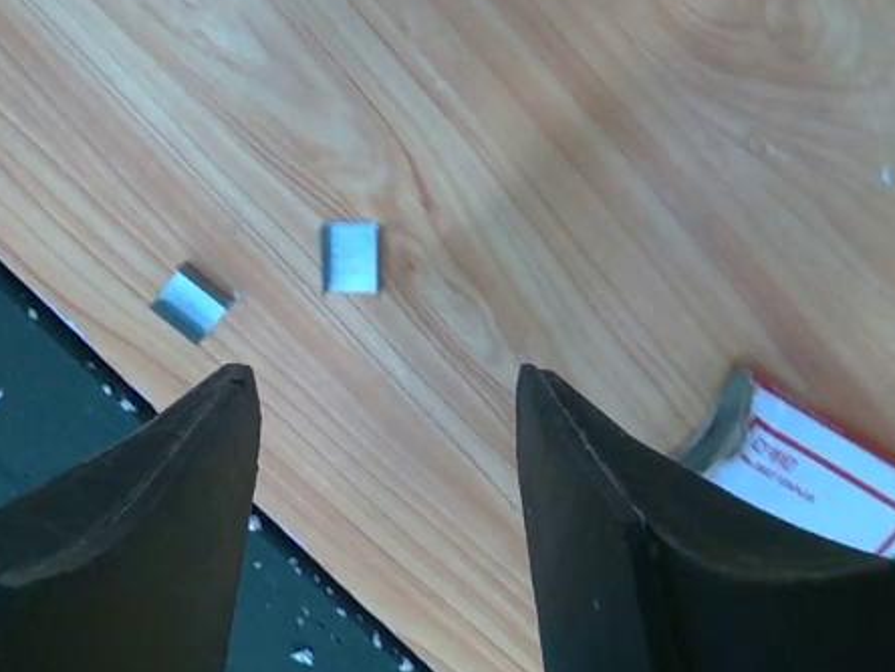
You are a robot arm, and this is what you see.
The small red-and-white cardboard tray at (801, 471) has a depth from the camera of 7.3 inches.
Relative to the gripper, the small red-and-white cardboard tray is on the right.
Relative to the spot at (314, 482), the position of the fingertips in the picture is higher.
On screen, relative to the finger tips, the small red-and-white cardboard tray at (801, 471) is lower.
